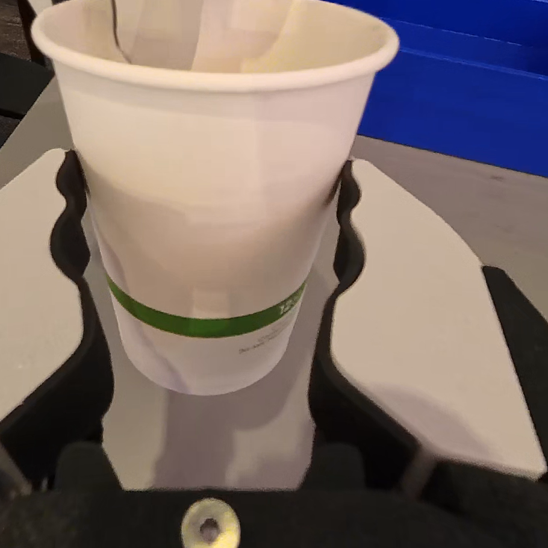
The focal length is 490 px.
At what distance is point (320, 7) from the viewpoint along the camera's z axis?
5.13 inches

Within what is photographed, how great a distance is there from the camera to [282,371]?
12.69 inches

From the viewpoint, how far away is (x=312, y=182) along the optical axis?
0.361ft

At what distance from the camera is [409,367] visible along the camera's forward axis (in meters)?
0.076

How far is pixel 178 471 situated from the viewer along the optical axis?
0.942 ft

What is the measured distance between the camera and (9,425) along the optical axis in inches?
2.43

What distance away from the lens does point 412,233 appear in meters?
0.100

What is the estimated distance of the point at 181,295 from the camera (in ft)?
0.414
